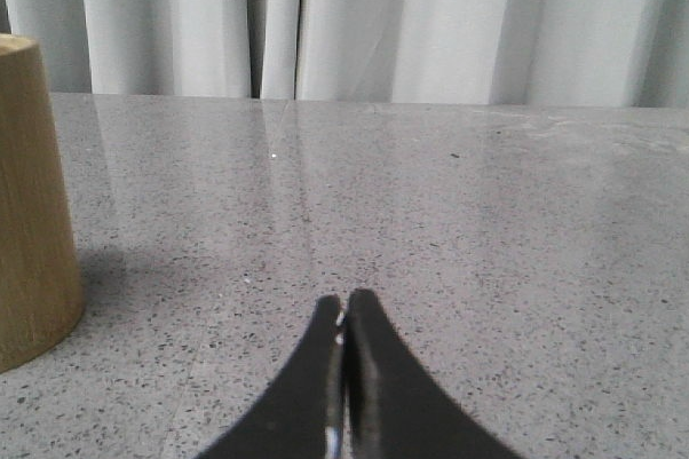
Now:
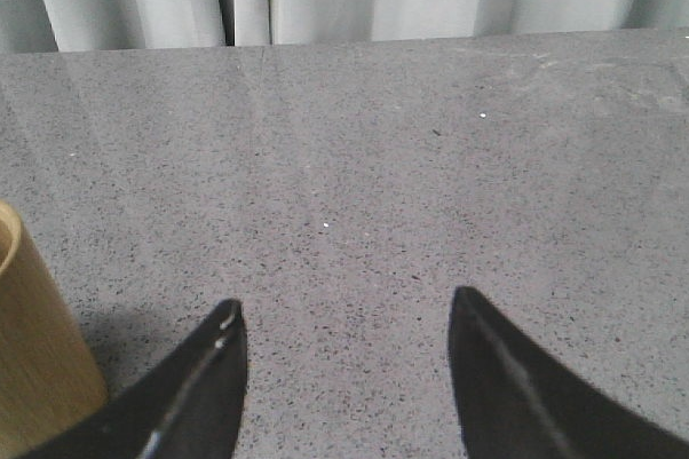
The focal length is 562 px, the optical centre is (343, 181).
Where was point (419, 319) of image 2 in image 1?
[438, 274]
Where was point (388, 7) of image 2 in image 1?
[407, 77]
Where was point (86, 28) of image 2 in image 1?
[122, 73]
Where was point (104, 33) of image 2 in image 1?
[139, 77]
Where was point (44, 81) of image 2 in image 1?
[73, 108]
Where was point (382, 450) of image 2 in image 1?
hidden
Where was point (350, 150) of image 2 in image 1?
[367, 161]
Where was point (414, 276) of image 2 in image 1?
[433, 244]
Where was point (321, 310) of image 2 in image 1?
[330, 261]
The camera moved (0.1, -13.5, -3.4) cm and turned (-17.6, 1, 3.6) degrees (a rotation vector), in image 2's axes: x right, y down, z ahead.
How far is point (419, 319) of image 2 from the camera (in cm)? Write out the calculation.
In image 1: (438, 274)
Lens distortion: small
Without the rotation = (438, 274) rotated by (17.6, -1, -3.6) degrees = (428, 94)
Shift in y = 94 - 319 = -225 px
Pixels from centre = 94 - 181 = -87 px
Depth = (focal length · move down - pixels from centre · move ahead) / shift = (562 · (-13.5) - (-87) · (-3.4)) / (-225) = (-7587 - 295.8) / (-225) = -7882.8 / (-225) = 35.0 cm
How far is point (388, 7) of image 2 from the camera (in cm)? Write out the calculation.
In image 1: (407, 77)
Lens distortion: small
Without the rotation = (407, 77) rotated by (17.6, -1, -3.6) degrees = (391, -123)
Shift in y = -123 - 7 = -130 px
Pixels from centre = -123 - 181 = -304 px
Depth = (focal length · move down - pixels from centre · move ahead) / shift = (562 · (-13.5) - (-304) · (-3.4)) / (-130) = (-7587 - 1033.6) / (-130) = -8620.6 / (-130) = 66.3 cm
